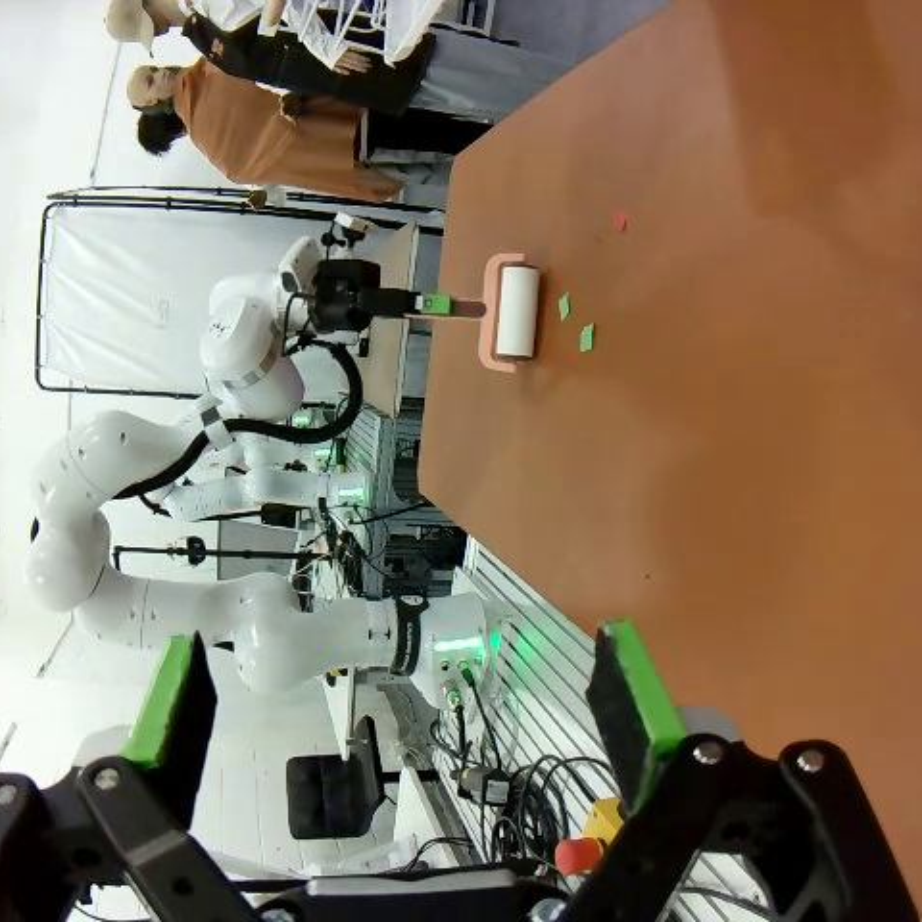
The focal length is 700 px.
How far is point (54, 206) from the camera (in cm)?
276.2
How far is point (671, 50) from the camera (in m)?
0.549
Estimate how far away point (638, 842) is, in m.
0.085
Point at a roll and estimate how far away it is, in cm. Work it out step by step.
Pixel: (517, 287)
Edges: (514, 358), (520, 266)
Apparent span = √((520 - 514)² + (358 - 266)²) = 92 px
Physical span ≈ 10.8 cm
Distance = focal length × physical span / apparent span = 700 × 10.8 / 92 = 82.2 cm
